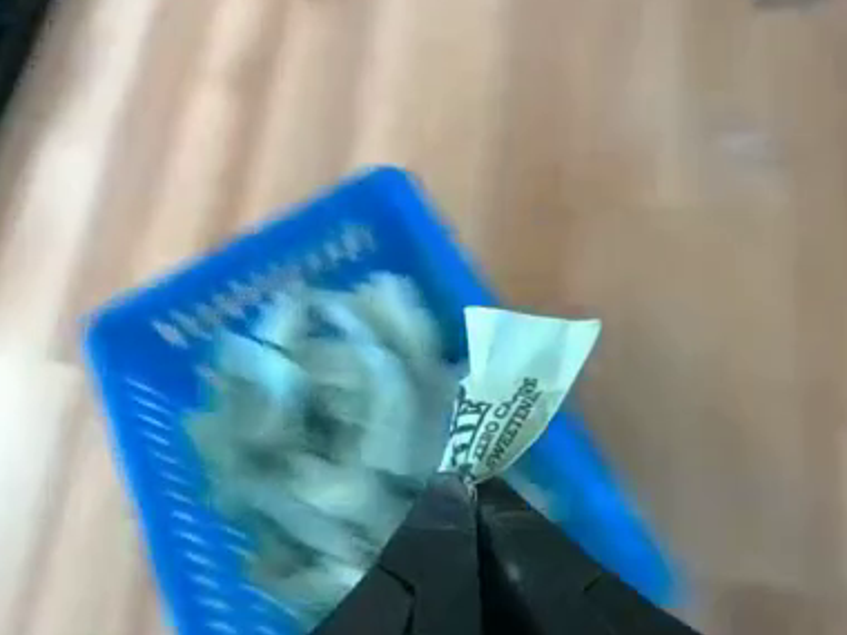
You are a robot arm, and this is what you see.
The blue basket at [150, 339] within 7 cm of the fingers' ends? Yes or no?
No.

